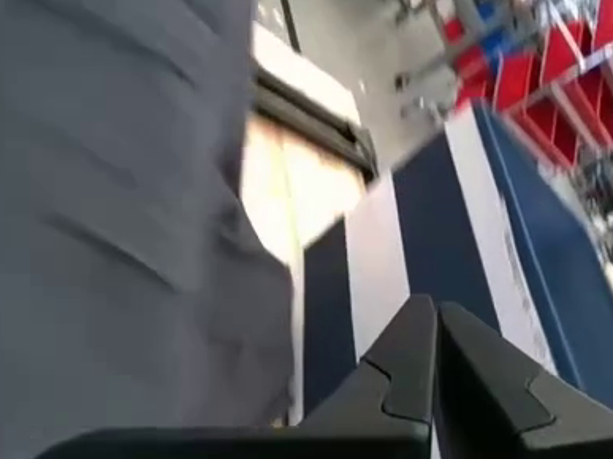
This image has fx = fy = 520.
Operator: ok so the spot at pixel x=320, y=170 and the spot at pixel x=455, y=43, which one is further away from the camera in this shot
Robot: The spot at pixel x=455, y=43 is the farther one.
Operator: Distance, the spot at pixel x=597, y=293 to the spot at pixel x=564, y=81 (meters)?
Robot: Roughly 2.70 metres.
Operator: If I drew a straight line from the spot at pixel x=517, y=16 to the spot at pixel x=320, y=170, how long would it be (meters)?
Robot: The distance is about 2.96 metres.
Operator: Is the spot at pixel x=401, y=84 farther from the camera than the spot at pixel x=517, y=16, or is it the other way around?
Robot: Probably the spot at pixel x=401, y=84.
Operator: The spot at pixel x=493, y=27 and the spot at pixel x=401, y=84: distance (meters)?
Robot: The distance is about 0.71 metres.
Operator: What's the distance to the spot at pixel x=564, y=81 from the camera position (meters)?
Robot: Somewhere near 2.77 metres.
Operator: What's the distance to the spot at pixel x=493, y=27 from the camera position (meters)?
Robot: That's 3.12 metres.
